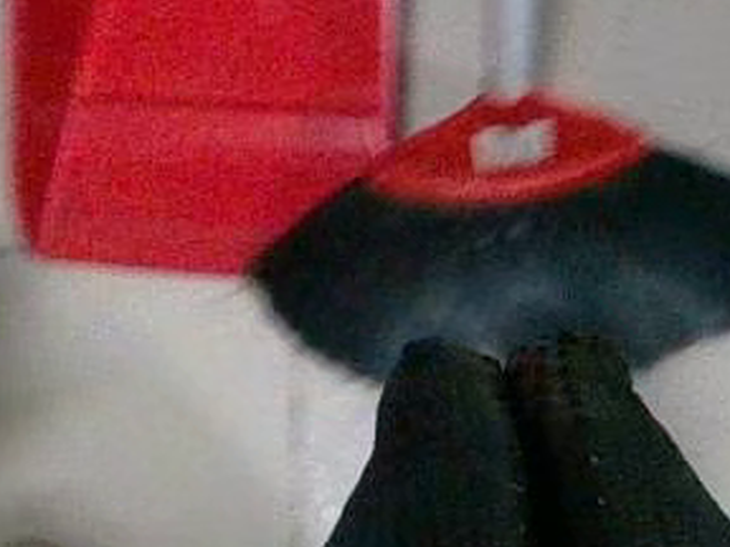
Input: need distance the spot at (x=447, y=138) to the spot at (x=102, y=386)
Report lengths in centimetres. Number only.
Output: 27.9
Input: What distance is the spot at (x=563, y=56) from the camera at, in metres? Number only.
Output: 0.606
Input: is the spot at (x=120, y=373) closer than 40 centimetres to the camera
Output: no
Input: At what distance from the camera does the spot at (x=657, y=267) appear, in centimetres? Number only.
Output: 56.1
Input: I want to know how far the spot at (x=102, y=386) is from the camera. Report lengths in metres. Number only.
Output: 0.650
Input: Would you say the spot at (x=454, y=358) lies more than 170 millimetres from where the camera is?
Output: no
